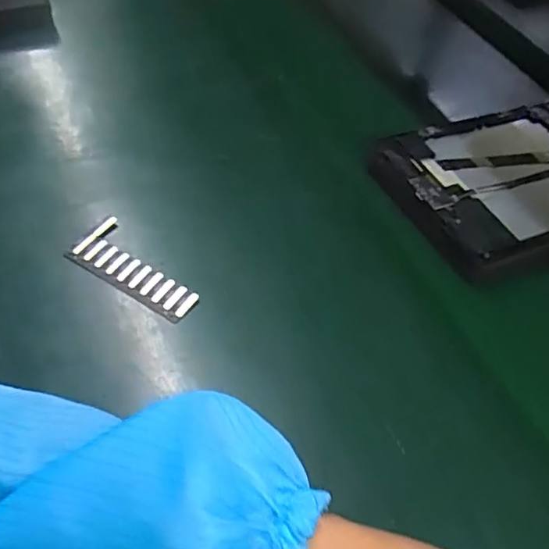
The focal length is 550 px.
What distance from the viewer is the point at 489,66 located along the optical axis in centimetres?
116.8

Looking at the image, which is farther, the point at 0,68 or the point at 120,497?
the point at 0,68

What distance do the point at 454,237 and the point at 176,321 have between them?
209 mm

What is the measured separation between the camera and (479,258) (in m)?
0.388

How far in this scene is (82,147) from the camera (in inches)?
18.71

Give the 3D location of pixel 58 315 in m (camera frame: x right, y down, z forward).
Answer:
(-0.137, 0.026, 0.363)

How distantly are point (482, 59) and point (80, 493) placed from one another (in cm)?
120.6

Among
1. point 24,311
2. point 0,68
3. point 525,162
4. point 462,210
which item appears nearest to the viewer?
point 24,311

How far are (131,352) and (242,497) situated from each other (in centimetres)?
16.2

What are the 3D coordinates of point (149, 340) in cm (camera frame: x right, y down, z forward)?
(-7.8, 4.2, 35.3)

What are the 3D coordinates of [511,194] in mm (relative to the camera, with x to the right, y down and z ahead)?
(192, -65, 439)

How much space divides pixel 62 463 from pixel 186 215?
0.776 ft

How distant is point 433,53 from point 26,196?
39.75 inches

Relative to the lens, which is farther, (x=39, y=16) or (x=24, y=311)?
(x=39, y=16)

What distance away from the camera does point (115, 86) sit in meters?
0.508

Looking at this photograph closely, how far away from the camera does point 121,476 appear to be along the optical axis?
20.7 centimetres

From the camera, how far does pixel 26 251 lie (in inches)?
15.63

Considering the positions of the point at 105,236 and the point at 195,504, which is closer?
the point at 195,504

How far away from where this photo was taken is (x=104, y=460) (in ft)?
0.697

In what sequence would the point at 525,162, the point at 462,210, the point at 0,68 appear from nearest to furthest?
1. the point at 462,210
2. the point at 525,162
3. the point at 0,68

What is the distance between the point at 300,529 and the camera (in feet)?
0.679

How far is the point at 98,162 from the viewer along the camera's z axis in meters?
0.469

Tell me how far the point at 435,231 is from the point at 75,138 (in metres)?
0.307
